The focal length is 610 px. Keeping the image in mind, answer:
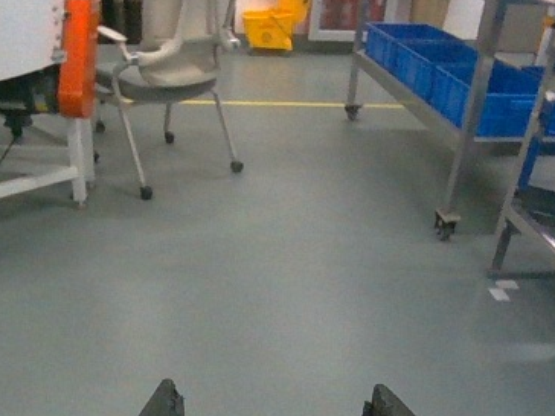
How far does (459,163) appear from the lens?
2.27 meters

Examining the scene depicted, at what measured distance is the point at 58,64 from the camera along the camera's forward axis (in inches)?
82.14

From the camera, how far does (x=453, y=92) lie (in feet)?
7.93

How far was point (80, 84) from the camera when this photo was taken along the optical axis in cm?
206.4

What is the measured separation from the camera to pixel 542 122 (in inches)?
76.15

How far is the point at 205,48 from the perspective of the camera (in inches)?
99.40

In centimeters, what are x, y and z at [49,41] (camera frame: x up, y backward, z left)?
(54.6, -200.5, 75.3)

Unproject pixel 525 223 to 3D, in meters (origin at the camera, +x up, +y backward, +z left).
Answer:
(-0.053, -1.955, -0.746)

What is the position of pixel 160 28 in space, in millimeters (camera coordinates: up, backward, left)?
(668, -2327, 443)

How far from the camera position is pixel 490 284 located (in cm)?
212.7

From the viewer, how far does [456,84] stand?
240.0 centimetres

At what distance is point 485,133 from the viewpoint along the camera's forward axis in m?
2.26
